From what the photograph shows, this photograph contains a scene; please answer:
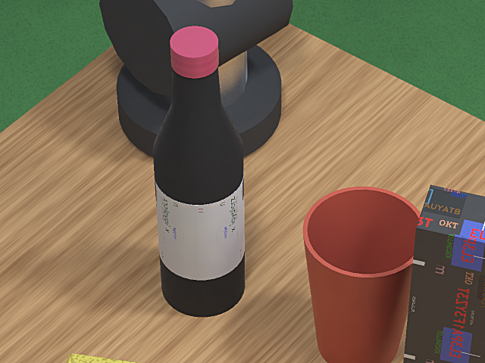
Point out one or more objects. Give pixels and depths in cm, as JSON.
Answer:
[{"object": "cup", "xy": [360, 246], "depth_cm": 117.1}]

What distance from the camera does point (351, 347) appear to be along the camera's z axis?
3.774ft

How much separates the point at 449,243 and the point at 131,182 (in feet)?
1.174

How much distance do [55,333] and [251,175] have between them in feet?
0.680

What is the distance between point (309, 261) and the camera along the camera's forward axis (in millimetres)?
1113

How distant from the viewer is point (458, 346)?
3.543 feet

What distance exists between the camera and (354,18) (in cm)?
288.2

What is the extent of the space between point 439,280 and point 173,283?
22.9 cm

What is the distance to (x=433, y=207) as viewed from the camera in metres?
1.027

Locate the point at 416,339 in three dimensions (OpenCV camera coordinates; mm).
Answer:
(110, 100, 1088)

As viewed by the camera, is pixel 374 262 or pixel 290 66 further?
pixel 290 66

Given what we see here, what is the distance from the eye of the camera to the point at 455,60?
9.203ft

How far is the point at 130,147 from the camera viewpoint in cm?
133.3

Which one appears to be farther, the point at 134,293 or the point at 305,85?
the point at 305,85

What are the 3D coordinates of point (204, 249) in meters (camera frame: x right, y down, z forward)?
(-0.025, 0.046, 1.161)

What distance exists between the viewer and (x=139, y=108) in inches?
51.68

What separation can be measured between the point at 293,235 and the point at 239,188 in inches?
5.31

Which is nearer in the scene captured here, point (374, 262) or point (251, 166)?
point (374, 262)
